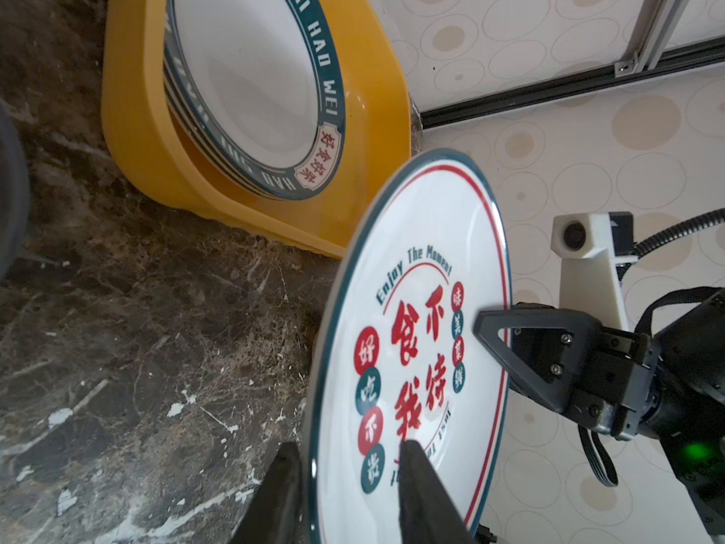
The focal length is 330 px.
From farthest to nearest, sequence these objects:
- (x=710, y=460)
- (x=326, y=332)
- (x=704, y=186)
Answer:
(x=704, y=186) → (x=710, y=460) → (x=326, y=332)

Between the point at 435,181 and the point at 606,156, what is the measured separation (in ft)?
2.43

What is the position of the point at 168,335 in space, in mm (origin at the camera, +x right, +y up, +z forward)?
(-125, -38, 210)

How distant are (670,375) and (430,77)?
66.4cm

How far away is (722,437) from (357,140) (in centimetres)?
43.1

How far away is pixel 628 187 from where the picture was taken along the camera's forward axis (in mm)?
679

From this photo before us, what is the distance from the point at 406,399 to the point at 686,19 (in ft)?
2.63

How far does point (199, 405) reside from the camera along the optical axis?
0.23 metres

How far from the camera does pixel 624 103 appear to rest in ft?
2.26

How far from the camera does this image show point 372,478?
0.14 meters

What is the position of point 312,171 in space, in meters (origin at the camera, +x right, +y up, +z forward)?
(-0.045, 0.083, 0.293)

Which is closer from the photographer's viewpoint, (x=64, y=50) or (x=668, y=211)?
(x=64, y=50)

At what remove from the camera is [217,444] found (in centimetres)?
24.2

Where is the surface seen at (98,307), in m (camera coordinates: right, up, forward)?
(-0.142, -0.018, 0.174)

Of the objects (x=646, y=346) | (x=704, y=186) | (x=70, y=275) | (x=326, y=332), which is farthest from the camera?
(x=704, y=186)

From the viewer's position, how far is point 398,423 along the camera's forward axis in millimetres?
153

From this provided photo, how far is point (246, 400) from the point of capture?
0.27m

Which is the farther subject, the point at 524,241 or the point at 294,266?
the point at 524,241

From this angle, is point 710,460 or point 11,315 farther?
point 710,460

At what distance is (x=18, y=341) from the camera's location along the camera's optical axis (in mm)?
145

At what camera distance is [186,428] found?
0.723ft

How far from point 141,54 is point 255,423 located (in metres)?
0.25

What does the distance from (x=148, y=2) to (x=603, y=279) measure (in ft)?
1.01
